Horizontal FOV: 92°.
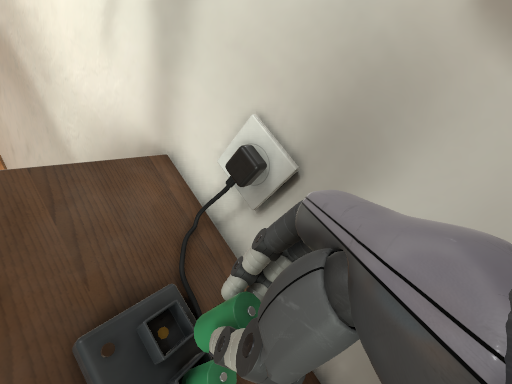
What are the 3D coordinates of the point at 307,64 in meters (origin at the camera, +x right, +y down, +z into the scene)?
(0.052, -0.128, 0.248)

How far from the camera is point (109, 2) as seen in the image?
408 millimetres

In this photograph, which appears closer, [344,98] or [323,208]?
[323,208]

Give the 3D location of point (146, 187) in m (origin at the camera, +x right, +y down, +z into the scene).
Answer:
(-0.148, -0.006, 0.334)

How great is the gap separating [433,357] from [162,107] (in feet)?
1.373

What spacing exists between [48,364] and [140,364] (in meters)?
0.065

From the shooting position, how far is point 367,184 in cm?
23.9

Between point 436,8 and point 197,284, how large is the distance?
34.0 cm

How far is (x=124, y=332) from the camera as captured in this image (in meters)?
0.204

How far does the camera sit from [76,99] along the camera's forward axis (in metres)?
0.544

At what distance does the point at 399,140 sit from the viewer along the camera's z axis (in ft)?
0.710

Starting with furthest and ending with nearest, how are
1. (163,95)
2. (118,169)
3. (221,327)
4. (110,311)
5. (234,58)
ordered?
(163,95) → (118,169) → (234,58) → (110,311) → (221,327)

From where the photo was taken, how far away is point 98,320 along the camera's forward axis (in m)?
0.219

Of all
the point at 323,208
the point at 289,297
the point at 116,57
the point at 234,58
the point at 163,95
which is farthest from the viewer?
the point at 116,57

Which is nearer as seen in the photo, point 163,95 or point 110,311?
point 110,311

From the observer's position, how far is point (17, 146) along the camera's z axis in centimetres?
86.6

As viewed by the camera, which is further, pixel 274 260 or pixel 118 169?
pixel 118 169

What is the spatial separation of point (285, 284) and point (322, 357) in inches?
0.93

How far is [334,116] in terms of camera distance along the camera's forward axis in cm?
24.3

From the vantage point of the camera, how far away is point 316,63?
243 millimetres

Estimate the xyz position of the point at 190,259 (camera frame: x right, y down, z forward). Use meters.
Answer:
(-0.082, 0.084, 0.309)

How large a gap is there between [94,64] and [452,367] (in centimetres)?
61.4

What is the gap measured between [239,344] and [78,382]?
177mm
